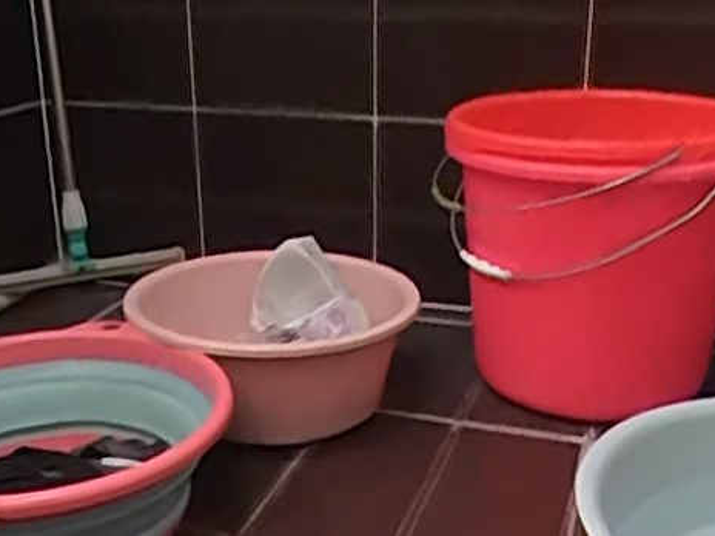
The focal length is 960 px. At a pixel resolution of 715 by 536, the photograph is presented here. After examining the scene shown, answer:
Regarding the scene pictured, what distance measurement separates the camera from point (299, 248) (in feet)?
4.122

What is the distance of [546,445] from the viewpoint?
108.3cm

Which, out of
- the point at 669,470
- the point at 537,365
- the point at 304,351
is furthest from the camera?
the point at 537,365

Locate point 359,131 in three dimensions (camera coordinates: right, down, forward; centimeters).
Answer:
(0.4, -22.4, 157.2)

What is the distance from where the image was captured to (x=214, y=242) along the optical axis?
1590 mm

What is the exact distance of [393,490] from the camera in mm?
1056

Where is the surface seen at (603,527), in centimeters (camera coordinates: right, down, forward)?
(18.4, 19.5, 72.4)

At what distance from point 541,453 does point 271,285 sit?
0.415 metres

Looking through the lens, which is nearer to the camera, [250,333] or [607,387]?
[607,387]

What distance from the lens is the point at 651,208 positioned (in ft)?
3.243

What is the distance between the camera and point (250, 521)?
0.962 m

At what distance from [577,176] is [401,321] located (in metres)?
0.248

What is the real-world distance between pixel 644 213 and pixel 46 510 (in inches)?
25.25

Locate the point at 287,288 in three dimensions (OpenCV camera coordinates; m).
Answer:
(-0.094, 0.028, 1.278)

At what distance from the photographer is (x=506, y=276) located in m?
1.079

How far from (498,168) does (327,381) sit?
0.975 ft

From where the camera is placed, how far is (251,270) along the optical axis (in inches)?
49.73

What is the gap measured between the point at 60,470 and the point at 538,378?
541 mm

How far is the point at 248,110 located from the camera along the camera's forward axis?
4.972 feet

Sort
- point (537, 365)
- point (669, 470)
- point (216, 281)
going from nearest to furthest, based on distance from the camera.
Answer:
1. point (669, 470)
2. point (537, 365)
3. point (216, 281)

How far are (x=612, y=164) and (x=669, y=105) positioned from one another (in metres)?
0.254

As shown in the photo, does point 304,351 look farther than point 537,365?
No

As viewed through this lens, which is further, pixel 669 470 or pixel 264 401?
pixel 264 401
